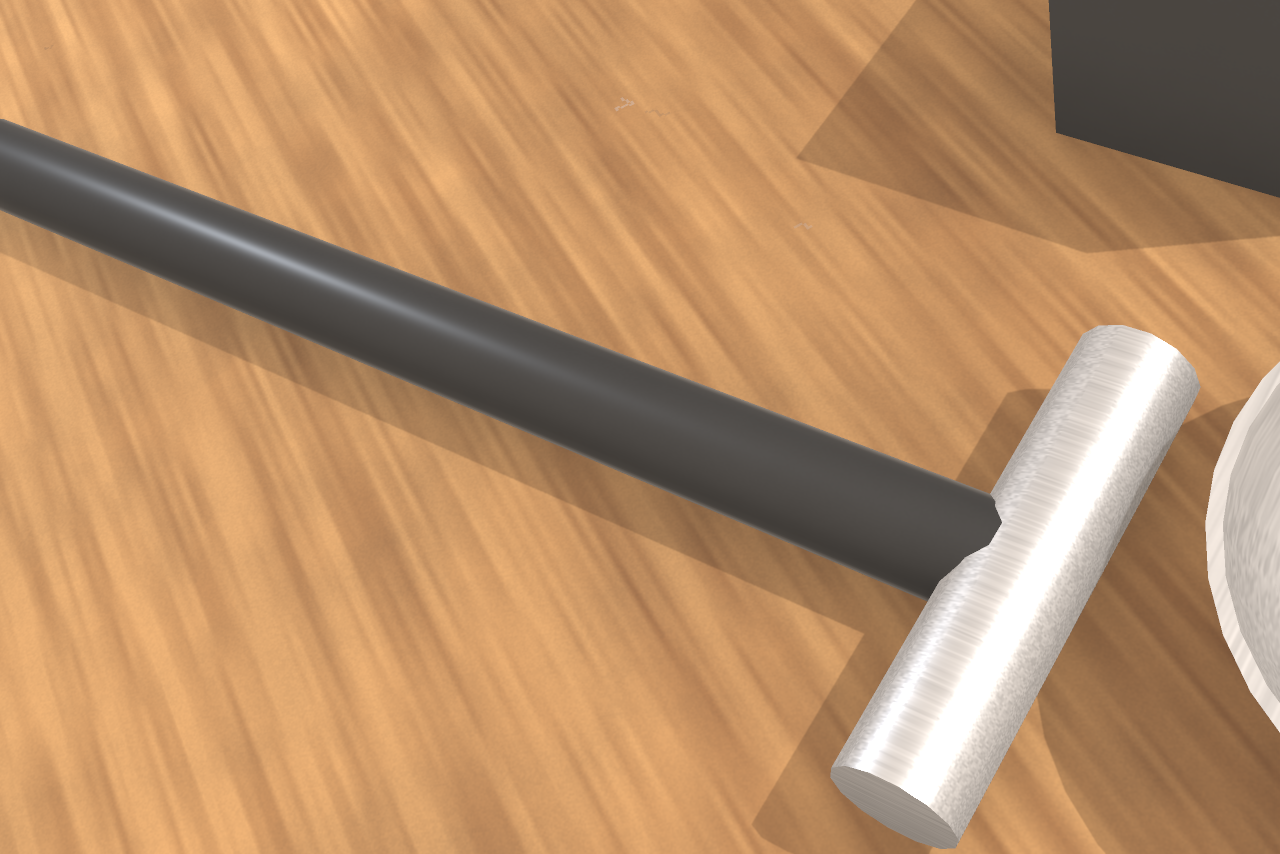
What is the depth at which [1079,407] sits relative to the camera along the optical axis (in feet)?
1.096

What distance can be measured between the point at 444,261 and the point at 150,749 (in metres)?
0.145

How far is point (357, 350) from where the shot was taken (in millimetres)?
405

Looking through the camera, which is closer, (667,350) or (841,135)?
(667,350)

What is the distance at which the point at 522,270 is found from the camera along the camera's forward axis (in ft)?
1.406

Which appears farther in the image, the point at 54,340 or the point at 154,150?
the point at 154,150

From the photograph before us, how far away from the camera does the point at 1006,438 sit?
1.198 feet

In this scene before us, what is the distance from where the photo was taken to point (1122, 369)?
337 mm

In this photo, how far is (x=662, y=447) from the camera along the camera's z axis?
358 millimetres

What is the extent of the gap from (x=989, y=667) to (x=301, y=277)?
7.78 inches

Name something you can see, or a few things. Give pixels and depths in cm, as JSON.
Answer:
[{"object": "hammer", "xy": [717, 457], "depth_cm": 35.2}]

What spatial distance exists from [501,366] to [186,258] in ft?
0.340

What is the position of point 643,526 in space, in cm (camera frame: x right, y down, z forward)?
(0.1, 2.2, 37.5)

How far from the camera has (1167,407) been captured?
1.103ft

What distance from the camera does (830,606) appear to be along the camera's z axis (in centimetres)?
35.2

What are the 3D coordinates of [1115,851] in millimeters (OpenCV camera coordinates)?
(88, 79, 309)

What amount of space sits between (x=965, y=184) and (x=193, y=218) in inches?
7.77

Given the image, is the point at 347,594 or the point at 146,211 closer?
the point at 347,594
